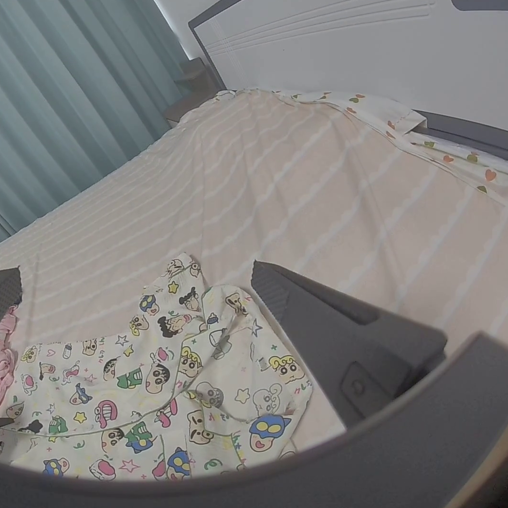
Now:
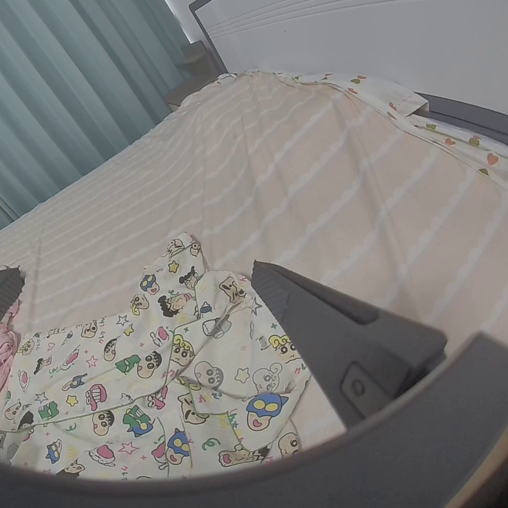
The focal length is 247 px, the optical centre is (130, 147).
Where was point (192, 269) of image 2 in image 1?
[192, 290]
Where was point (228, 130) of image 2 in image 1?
[228, 149]
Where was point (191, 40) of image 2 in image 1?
[190, 57]
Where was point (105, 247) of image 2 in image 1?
[104, 265]
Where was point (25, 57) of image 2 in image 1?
[25, 72]
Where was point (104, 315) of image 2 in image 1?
[103, 334]
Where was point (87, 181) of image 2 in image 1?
[85, 197]
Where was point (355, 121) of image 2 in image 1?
[354, 141]
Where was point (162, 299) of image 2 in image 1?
[162, 320]
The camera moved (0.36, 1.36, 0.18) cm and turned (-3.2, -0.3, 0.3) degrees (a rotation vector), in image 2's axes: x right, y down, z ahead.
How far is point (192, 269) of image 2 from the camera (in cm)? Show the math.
Same point in image 1: (192, 290)
Lens distortion: too large to triangulate
Estimated depth ≈ 43.0 cm
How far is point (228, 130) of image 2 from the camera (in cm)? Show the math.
Same point in image 1: (228, 149)
Lens distortion: small
Corrected for the turn = (228, 149) rotated by (3.2, 0.3, -0.3) degrees = (230, 135)
Shift in y = 135 - 130 = 5 px, too small to triangulate
Estimated depth ≈ 66.3 cm
